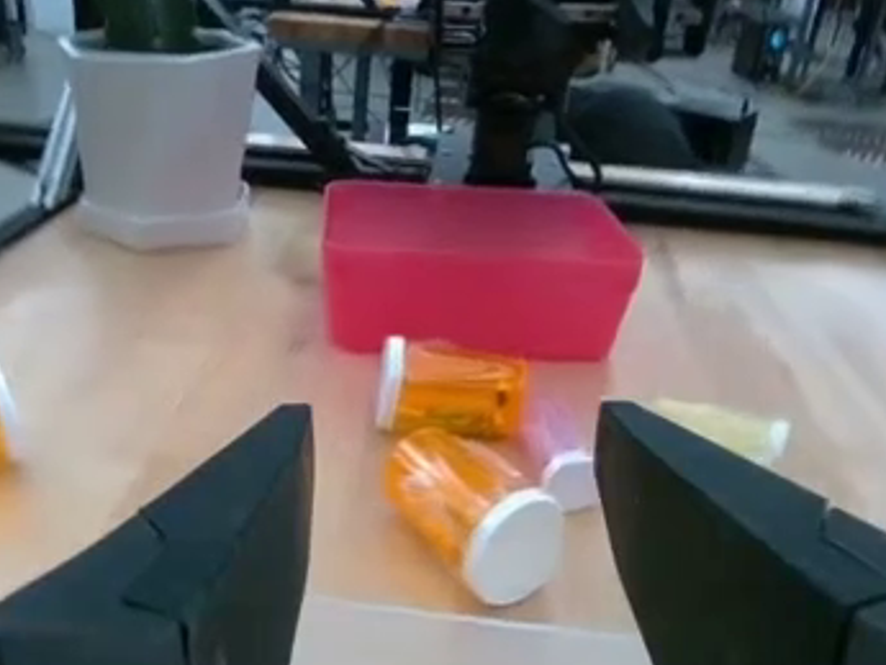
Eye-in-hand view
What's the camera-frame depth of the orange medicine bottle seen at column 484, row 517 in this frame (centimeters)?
About 29.4 cm.
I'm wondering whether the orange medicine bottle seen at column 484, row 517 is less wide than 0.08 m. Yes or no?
Yes
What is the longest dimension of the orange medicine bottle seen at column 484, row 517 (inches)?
That's around 3.1 in.
